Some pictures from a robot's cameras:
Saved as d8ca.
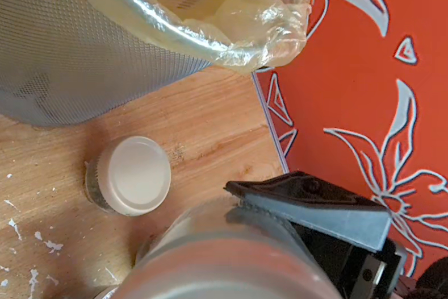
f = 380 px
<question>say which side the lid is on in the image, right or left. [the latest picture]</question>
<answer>Left</answer>
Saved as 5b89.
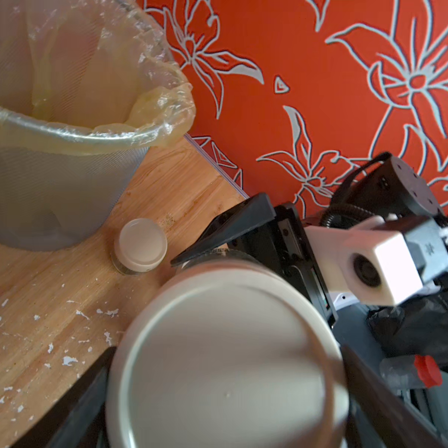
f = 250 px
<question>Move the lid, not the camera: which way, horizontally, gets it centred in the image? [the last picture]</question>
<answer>Right</answer>
